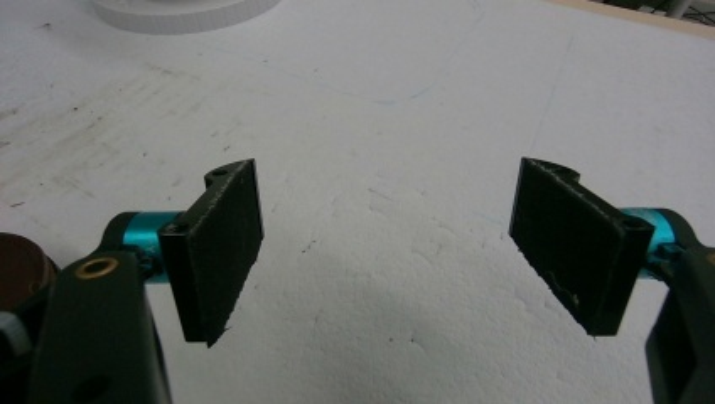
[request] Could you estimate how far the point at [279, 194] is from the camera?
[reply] It's 7.1 in away.
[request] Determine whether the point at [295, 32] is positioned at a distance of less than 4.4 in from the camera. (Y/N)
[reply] N.
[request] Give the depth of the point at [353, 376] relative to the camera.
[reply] Depth: 5.1 in.
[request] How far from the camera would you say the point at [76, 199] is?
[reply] Somewhere near 7.1 in.
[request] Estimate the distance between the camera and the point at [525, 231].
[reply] Estimated at 4.2 in.
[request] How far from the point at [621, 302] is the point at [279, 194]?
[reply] Approximately 5.6 in.
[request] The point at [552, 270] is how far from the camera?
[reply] About 3.7 in from the camera.
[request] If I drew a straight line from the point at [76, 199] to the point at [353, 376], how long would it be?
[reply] ~6.3 in
